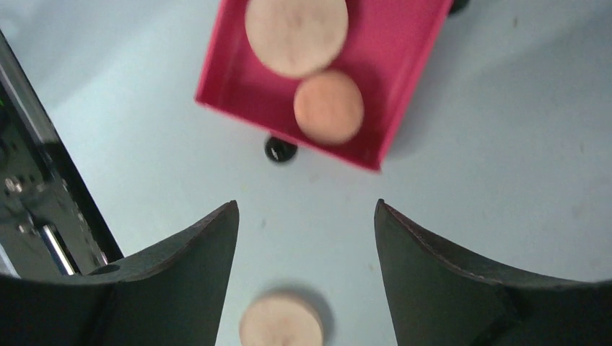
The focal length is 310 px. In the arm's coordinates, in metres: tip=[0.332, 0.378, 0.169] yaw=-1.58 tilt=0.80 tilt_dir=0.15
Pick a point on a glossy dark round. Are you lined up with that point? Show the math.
Glossy dark round: pixel (281, 151)
Spot straight below the gripper: (331, 174)
Gap right in the image ≈ -0.041 m
Gap up in the image ≈ 0.024 m
Image right, in the arm's axes = (cos(yaw), sin(yaw)) = (cos(-1.58), sin(-1.58)) = (-0.009, -1.000)
Image up, in the arm's axes = (-sin(yaw), cos(yaw)) = (1.000, -0.009)
Move = gap right × image right + gap up × image up = -0.041 × (-0.009, -1.000) + 0.024 × (1.000, -0.009) = (0.024, 0.041) m
New position = tip + move = (0.332, 0.378) + (0.024, 0.041) = (0.356, 0.419) m
Length of the move = √(0.024² + 0.041²) = 0.048 m
Lined up (within 0.02 m)? 0.048 ≥ 0.02, so no
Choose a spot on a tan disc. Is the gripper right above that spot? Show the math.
Tan disc: pixel (296, 28)
Spot straight below the gripper: (331, 174)
Gap right in the image ≈ -0.027 m
Gap up in the image ≈ 0.124 m
Image right, in the arm's axes = (cos(yaw), sin(yaw)) = (cos(-1.58), sin(-1.58)) = (-0.009, -1.000)
Image up, in the arm's axes = (-sin(yaw), cos(yaw)) = (1.000, -0.009)
Move = gap right × image right + gap up × image up = -0.027 × (-0.009, -1.000) + 0.124 × (1.000, -0.009) = (0.124, 0.026) m
New position = tip + move = (0.332, 0.378) + (0.124, 0.026) = (0.456, 0.404) m
Length of the move = √(0.124² + 0.026²) = 0.127 m
Lined up (within 0.02 m)? 0.127 ≥ 0.02, so no
